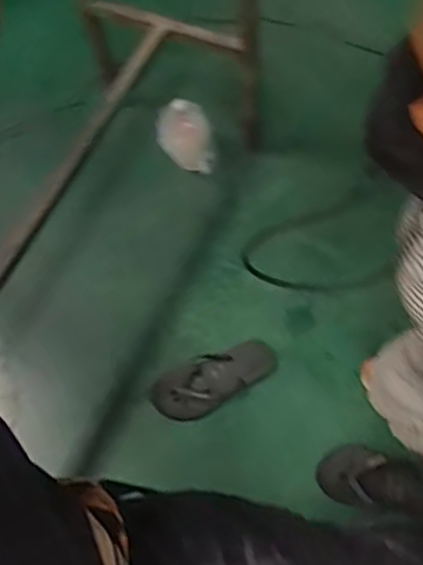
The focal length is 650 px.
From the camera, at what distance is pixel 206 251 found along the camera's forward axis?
144.7 cm

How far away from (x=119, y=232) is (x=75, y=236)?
3.76 inches

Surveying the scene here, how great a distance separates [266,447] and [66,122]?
2.877ft

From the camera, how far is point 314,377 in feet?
4.35

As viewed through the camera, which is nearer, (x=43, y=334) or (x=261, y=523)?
(x=261, y=523)

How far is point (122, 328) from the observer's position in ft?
4.61

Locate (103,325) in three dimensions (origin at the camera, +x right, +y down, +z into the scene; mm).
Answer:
(-224, 80, 1404)

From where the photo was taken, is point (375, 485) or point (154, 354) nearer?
point (375, 485)

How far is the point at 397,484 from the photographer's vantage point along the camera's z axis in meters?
1.17

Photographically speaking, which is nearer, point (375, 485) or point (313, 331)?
point (375, 485)

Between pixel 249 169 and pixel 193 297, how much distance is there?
329 mm

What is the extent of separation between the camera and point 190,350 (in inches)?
54.30

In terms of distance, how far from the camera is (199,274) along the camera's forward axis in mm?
1434

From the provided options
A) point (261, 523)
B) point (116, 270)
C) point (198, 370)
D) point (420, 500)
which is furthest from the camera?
point (116, 270)

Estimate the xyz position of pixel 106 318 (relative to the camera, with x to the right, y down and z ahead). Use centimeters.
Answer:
(-21.9, 6.6, 140.8)

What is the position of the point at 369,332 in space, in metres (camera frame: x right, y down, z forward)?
(0.313, 0.090, 1.313)

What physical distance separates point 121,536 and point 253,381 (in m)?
0.89

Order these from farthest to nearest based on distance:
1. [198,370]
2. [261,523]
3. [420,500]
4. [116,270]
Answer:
[116,270]
[198,370]
[420,500]
[261,523]

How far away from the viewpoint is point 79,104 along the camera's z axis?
5.094 ft

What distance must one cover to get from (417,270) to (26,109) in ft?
4.13

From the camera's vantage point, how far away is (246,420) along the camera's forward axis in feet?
4.38

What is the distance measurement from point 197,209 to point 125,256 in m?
0.19

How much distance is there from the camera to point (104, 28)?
59.00 inches
